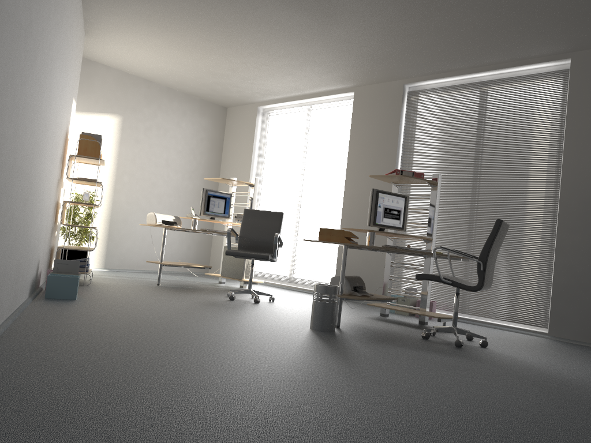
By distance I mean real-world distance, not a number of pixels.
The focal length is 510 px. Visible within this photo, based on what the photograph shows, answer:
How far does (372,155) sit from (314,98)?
5.01 feet

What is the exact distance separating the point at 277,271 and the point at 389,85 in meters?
3.31

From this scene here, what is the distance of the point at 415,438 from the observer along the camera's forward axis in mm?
1896

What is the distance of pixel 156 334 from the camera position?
331 centimetres

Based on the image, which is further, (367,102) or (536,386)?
(367,102)

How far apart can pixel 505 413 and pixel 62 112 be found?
4.46 metres

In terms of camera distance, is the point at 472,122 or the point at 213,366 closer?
the point at 213,366

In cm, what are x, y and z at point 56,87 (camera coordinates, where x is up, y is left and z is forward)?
(110, 196, 421)

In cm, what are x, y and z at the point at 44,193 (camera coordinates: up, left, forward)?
(23, 210, 428)

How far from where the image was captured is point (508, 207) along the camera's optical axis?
5705 millimetres

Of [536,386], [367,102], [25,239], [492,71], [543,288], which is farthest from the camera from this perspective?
[367,102]

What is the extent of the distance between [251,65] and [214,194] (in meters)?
1.79

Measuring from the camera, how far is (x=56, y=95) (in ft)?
14.0

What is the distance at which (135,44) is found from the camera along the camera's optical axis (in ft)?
21.4

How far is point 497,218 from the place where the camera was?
577 cm

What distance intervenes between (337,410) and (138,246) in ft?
21.1

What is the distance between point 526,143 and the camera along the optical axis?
565cm

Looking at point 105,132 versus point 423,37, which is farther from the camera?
point 105,132

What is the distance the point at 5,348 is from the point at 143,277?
460 cm

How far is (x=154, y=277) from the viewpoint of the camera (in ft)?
24.2

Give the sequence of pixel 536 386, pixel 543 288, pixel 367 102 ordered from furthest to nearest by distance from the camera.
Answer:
pixel 367 102
pixel 543 288
pixel 536 386

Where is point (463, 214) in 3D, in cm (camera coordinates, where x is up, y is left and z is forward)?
(9, -198, 606)

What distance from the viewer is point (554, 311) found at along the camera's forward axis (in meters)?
5.21
